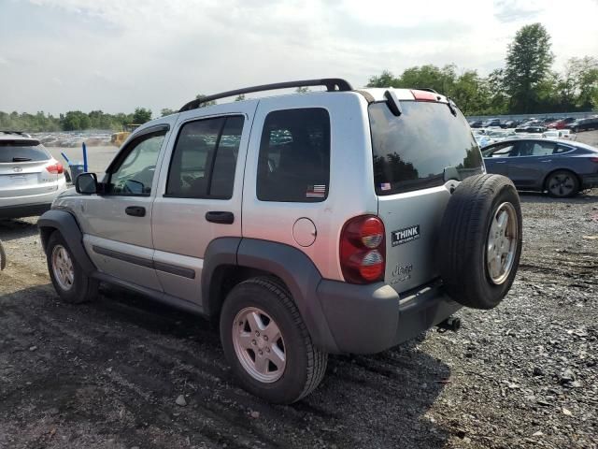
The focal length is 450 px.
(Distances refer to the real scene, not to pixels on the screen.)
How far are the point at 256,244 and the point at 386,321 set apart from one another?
3.04 feet

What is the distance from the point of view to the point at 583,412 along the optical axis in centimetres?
275

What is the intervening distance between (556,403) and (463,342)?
2.97ft

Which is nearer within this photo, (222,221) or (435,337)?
(222,221)

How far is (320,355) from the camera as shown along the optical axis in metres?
2.77

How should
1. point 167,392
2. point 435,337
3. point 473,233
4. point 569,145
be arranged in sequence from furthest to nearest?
1. point 569,145
2. point 435,337
3. point 167,392
4. point 473,233

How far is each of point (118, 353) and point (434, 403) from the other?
2.50 meters

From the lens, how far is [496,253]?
3.00 meters

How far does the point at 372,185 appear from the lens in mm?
2471

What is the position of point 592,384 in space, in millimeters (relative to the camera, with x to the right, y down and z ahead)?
(1976, 1077, 3021)

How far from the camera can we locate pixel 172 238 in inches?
137

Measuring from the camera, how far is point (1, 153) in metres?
7.57

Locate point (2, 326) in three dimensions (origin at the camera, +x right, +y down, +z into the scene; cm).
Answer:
(-284, 98, 430)

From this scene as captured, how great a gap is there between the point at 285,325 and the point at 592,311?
3.15 metres

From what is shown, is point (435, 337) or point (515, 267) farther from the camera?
point (435, 337)

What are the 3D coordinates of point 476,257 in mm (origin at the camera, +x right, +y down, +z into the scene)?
(1053, 196, 2658)

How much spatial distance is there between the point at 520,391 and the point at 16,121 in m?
94.8

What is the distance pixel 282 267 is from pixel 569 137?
36523 millimetres

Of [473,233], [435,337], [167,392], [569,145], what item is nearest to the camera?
[473,233]

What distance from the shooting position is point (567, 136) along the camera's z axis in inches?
1261

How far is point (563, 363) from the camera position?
3303 millimetres

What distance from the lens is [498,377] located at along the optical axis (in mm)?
3166

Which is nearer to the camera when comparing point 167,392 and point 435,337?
point 167,392
